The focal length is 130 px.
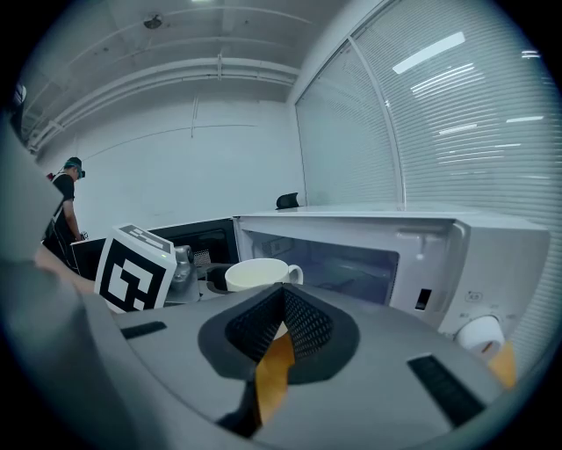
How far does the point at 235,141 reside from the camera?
1.647m

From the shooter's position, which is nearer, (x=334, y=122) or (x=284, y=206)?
(x=334, y=122)

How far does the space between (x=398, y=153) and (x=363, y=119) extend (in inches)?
15.35

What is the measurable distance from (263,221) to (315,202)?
4.627ft

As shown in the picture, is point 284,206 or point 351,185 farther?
point 284,206

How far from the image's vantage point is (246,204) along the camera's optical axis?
1737 mm

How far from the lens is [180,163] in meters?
1.414

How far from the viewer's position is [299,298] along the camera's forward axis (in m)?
0.083

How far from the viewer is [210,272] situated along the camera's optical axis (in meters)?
0.168

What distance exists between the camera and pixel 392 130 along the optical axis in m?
0.572

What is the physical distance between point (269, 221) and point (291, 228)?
51 mm

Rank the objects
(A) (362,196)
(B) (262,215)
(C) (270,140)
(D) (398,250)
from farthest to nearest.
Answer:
(C) (270,140) > (A) (362,196) > (B) (262,215) > (D) (398,250)

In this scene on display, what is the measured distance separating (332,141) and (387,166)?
2.069ft

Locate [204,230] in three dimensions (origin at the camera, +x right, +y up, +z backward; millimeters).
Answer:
(-166, -19, -257)

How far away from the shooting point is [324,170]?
1.308m

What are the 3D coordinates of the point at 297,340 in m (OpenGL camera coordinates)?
(0.011, -0.090, -0.080)

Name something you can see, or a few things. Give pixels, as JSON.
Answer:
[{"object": "cup", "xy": [256, 274]}, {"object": "microwave", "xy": [422, 255]}, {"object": "person", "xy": [62, 206]}]

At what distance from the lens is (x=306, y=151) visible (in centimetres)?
157.7
